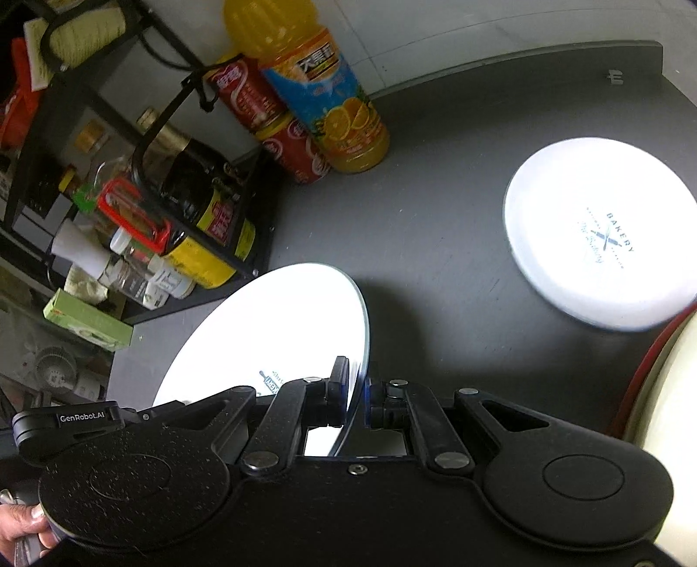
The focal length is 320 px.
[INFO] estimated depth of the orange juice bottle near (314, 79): 25.1cm
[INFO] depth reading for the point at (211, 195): 30.0cm
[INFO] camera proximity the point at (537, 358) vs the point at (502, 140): the point at (537, 358)
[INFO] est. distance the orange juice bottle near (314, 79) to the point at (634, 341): 34.0cm
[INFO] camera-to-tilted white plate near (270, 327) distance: 20.3cm
